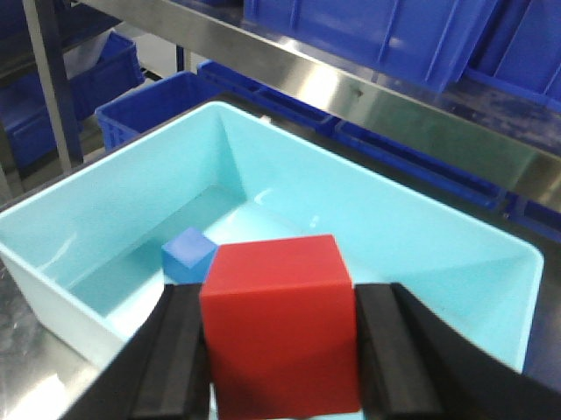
depth check: pixel [492, 14] vs the small blue cube near [189, 254], which is farther
[A] the small blue cube near [189, 254]
[B] pixel [492, 14]
[B] pixel [492, 14]
How far is the pale turquoise tub near [53, 263] away from the small blue cube near [189, 254]?
[A] 10 cm
[B] 20 cm
[A] 10 cm
how far apart pixel [331, 110] and the red cube near [276, 280]
[A] 80 cm
[B] 47 cm
[B] 47 cm
Tell me the distance from the viewpoint to the red cube near [276, 280].
[A] 16 cm
[B] 10 cm
[B] 10 cm
Distance, pixel [459, 339] to pixel [107, 99]?
[A] 241 cm
[B] 155 cm
[B] 155 cm
Which of pixel [332, 368] and the pale turquoise tub near [53, 263] is at the greater distance from the camera?
[A] the pale turquoise tub near [53, 263]
[B] pixel [332, 368]
[A] the pale turquoise tub near [53, 263]
